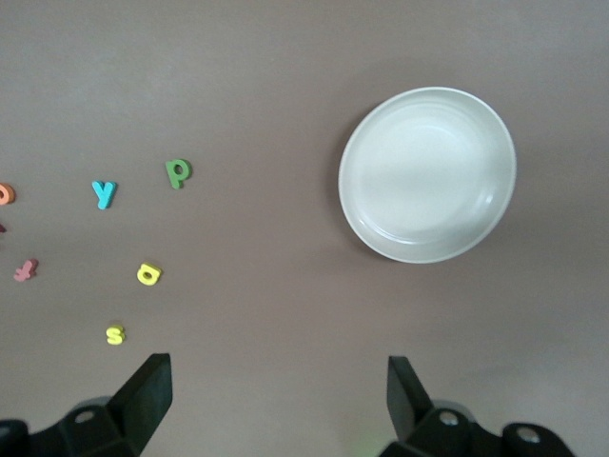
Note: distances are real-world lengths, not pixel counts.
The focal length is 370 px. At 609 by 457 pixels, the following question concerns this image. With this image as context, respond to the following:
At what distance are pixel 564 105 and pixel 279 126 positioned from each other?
32.2cm

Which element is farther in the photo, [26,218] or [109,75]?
[26,218]

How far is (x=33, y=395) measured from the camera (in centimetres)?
52.0

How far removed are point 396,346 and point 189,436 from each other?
0.34m

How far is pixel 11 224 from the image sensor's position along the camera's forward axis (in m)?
0.44

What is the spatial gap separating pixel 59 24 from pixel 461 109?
1.427ft

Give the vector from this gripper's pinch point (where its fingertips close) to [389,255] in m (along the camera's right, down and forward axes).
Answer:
(0.109, -0.029, 0.275)

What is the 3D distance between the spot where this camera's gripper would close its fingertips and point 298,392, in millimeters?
401

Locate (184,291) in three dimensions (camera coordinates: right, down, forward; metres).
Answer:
(-0.159, 0.080, 0.475)

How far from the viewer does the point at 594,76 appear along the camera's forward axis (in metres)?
0.40

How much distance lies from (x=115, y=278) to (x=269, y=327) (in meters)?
0.21

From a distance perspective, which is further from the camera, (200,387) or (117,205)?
(200,387)

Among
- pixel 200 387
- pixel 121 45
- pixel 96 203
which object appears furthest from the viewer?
pixel 200 387

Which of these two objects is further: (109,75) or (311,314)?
(311,314)

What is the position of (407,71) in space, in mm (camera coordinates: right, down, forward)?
(110, -172, 399)

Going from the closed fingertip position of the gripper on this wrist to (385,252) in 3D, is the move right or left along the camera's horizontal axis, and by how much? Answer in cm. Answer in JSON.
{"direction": "right", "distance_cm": 10.5}

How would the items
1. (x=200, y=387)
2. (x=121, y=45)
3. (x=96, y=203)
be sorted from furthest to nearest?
(x=200, y=387)
(x=96, y=203)
(x=121, y=45)

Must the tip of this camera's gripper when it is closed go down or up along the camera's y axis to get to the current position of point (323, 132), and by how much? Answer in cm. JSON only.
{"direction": "up", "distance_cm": 17.0}

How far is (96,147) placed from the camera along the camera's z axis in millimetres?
417

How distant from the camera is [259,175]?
1.412 feet

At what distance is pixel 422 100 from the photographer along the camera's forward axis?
1.296 ft

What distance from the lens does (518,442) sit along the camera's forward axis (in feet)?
0.31

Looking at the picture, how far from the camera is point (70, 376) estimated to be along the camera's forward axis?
0.51 meters

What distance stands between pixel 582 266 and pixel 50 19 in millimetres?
681

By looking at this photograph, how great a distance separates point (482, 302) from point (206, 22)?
1.546ft

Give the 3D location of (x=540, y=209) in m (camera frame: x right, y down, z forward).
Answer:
(0.286, -0.025, 0.446)

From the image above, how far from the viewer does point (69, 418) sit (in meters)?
0.10
